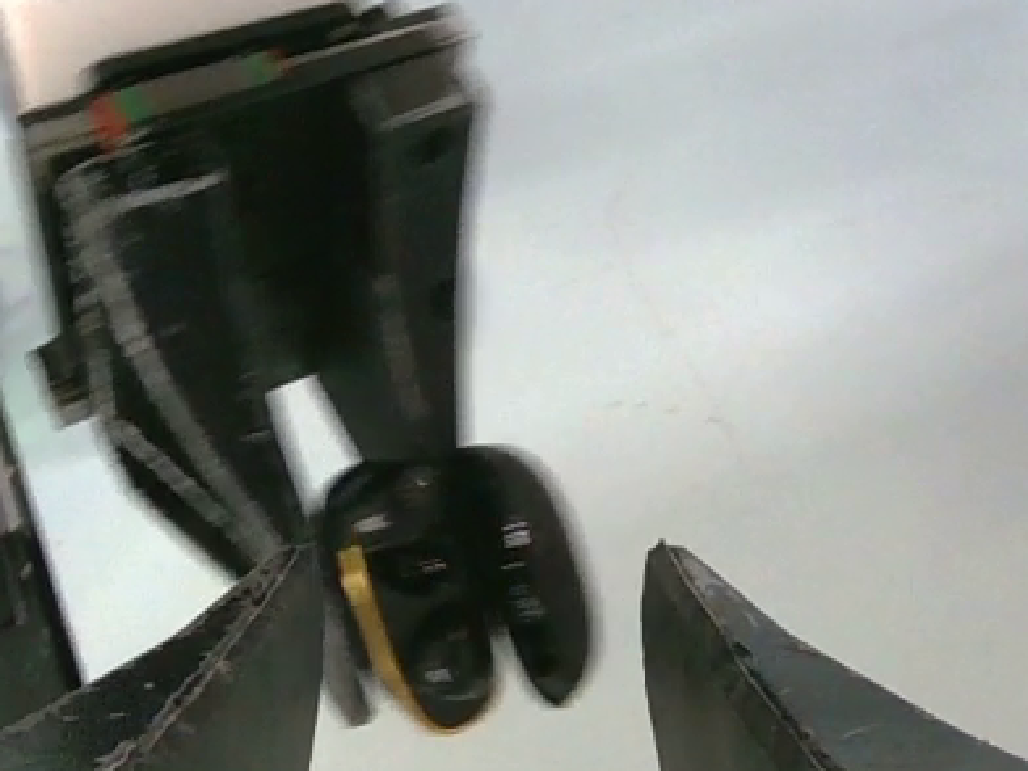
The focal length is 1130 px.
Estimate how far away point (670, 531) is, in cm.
51.5
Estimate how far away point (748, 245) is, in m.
0.563
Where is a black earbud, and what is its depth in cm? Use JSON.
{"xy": [441, 536], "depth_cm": 21.3}
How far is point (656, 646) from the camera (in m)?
0.136
